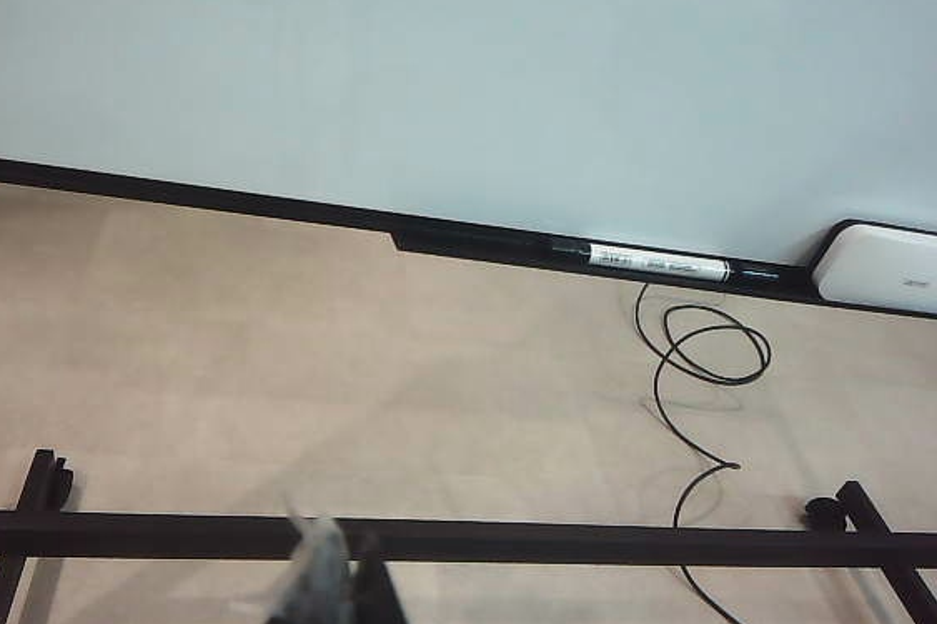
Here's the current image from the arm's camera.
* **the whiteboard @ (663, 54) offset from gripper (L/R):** 0.151 m to the right
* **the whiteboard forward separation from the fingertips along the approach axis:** 0.395 m
